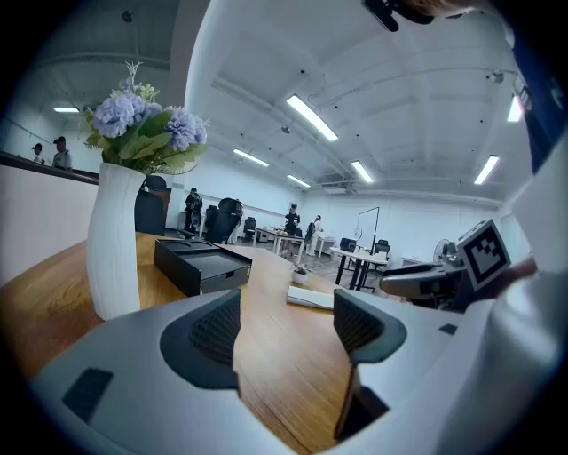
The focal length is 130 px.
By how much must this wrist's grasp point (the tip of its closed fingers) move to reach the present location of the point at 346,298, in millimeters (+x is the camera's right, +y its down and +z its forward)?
(30, -9, -37)

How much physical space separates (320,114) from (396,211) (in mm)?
3997

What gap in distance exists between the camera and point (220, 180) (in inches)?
177.09

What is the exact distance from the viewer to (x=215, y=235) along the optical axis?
1.381 metres

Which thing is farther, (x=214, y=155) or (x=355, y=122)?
(x=214, y=155)

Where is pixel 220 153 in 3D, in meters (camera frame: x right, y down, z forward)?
(-2.439, -2.756, 4.370)

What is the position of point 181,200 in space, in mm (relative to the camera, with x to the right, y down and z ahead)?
(-3482, -884, 3785)

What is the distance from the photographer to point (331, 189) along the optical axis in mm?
5513

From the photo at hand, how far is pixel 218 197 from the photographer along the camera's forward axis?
452.4cm

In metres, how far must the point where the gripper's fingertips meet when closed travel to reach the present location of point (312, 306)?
0.300

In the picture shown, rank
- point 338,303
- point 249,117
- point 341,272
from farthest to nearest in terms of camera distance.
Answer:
point 249,117
point 341,272
point 338,303

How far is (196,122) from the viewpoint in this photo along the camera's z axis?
0.470 ft

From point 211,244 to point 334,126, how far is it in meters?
3.769

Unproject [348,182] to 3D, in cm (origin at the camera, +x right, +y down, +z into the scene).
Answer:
(251.9, -178.2, 497.5)

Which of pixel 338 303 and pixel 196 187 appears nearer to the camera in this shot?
pixel 338 303

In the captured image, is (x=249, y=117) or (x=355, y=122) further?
(x=249, y=117)

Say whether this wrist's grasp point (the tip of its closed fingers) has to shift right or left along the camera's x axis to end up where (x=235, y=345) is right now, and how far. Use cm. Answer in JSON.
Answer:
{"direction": "left", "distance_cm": 9.0}

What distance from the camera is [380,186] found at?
4.305 metres

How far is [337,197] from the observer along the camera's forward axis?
18.630 feet

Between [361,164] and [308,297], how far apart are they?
11.975 feet

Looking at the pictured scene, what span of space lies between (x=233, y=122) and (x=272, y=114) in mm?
1241

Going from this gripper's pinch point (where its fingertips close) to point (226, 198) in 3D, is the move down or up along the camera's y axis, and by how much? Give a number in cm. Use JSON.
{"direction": "up", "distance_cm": 37.0}

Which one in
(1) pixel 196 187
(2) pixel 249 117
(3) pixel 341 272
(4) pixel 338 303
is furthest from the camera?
(1) pixel 196 187

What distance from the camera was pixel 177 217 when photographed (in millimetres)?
3762

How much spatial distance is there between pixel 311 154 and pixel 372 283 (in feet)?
13.840

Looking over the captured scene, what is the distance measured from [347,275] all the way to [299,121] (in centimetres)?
406.8

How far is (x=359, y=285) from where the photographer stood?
2.228 metres
